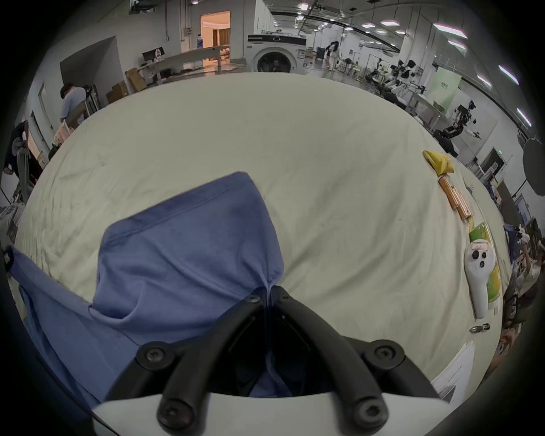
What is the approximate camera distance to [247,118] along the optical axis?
0.229 m

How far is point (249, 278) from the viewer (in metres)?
0.163

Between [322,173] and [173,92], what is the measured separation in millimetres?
535

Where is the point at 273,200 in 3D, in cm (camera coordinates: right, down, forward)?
(0.1, -1.8, 15.6)

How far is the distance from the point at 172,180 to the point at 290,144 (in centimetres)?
15.1

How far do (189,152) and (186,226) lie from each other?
9.6 cm

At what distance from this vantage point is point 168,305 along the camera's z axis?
0.142 m

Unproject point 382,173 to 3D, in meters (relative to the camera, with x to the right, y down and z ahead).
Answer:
(0.153, -0.062, 0.185)

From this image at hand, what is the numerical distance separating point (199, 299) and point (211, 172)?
14.0 centimetres

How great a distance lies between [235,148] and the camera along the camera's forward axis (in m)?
0.186

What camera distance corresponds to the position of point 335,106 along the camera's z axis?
0.987ft

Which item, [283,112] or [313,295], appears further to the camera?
[283,112]

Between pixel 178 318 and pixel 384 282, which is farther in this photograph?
pixel 178 318

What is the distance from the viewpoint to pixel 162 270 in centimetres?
15.8

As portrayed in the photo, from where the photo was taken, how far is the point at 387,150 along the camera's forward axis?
22.2 cm

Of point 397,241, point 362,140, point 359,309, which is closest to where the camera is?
point 359,309

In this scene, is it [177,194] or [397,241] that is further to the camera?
[177,194]

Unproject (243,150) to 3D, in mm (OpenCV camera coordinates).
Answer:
(-35, -83, 184)

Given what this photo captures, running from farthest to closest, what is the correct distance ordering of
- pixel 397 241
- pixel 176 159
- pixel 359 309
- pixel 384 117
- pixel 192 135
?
pixel 384 117, pixel 192 135, pixel 176 159, pixel 397 241, pixel 359 309

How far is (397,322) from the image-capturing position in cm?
9.4

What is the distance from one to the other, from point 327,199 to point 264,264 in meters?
0.093

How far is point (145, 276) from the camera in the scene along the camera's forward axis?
151 mm

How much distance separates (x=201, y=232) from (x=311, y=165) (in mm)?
151
